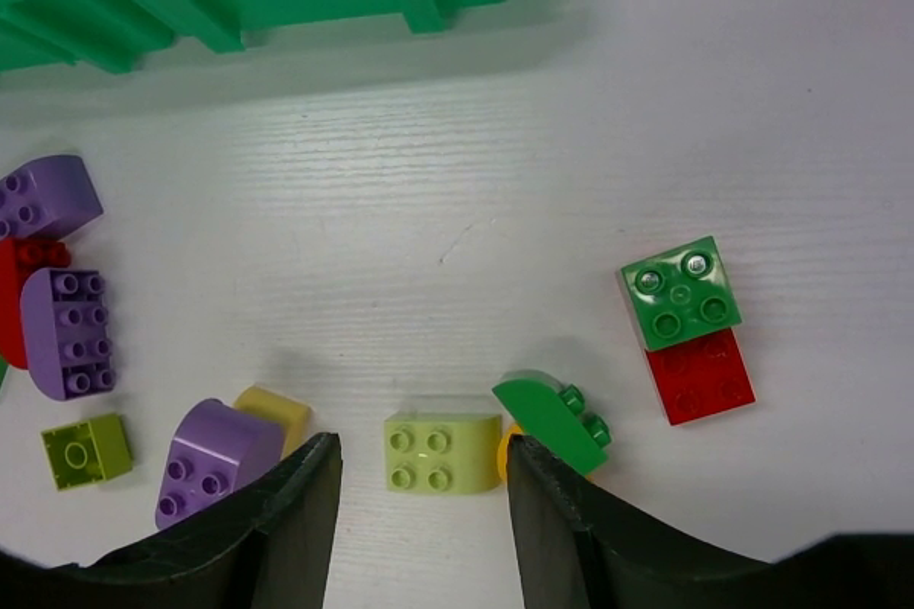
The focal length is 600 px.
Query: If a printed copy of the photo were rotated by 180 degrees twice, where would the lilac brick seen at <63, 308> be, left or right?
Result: left
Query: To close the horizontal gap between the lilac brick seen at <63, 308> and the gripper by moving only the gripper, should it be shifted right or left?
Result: left
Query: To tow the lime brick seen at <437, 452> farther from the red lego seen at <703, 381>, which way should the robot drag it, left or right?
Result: left
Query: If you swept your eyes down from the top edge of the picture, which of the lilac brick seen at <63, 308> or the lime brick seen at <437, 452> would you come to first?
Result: the lilac brick
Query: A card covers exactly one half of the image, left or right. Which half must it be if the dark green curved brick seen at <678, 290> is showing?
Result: left
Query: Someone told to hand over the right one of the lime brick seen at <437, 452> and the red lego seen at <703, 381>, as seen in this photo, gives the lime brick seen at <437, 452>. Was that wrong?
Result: yes
